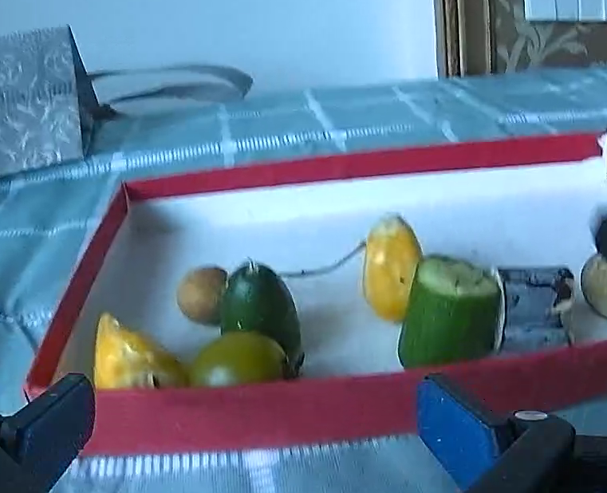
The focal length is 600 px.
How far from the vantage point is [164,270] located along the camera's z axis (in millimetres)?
310

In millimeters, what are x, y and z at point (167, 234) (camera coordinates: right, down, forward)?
(-80, -7, 345)

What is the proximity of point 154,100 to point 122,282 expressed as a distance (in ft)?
1.188

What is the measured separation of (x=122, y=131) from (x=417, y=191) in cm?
31.7

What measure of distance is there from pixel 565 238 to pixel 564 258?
2.0 cm

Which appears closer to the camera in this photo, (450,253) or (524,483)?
(524,483)

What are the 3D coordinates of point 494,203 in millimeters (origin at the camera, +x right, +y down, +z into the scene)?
(114, -25, 344)

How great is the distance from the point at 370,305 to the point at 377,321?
1.0cm

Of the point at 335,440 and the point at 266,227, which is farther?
the point at 266,227

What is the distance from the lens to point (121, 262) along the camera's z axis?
30.7 centimetres

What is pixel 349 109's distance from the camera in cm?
55.4

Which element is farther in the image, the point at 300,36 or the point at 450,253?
the point at 300,36

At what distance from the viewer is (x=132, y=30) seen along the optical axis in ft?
2.312

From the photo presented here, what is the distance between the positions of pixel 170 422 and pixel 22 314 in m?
0.140

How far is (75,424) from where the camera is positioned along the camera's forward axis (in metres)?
0.121

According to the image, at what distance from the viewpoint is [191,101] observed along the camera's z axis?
611mm

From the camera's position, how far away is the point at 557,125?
0.482 m

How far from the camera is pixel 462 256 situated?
0.980 feet

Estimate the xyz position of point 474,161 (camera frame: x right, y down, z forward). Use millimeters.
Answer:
(104, -51, 351)

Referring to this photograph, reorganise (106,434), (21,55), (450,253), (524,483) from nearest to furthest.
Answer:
1. (524,483)
2. (106,434)
3. (450,253)
4. (21,55)

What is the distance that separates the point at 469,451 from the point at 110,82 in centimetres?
54.5

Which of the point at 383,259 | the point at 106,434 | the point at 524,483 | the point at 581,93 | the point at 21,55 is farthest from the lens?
the point at 581,93

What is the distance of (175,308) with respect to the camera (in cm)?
27.6
